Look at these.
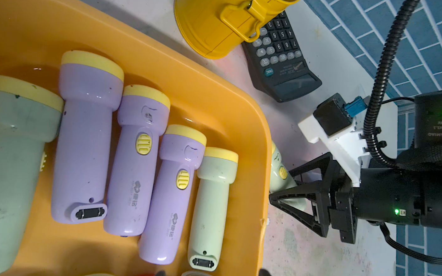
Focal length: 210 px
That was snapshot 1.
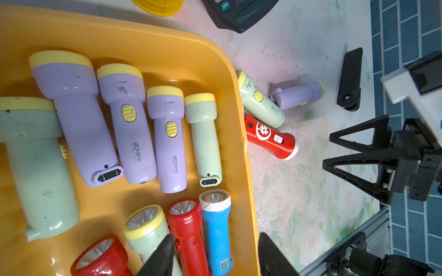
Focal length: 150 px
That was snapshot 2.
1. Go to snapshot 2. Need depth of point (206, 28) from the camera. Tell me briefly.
About 0.249 m.
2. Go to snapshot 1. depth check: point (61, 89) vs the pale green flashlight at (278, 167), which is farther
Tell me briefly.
The pale green flashlight at (278, 167), I'd say.
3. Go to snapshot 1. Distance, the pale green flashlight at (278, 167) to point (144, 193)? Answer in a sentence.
They're about 0.175 m apart.
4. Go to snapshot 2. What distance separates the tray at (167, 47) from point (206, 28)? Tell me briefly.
Looks like 0.116 m.
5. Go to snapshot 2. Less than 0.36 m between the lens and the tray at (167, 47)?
Yes
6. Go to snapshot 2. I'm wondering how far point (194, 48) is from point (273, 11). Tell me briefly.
Approximately 0.252 m.
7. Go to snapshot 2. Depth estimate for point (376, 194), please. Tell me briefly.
0.190 m, roughly.
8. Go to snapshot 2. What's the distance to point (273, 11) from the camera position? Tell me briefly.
0.316 m from the camera.
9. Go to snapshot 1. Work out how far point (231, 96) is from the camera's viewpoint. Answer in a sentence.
Its depth is about 0.214 m.
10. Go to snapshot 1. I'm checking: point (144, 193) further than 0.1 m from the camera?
Yes
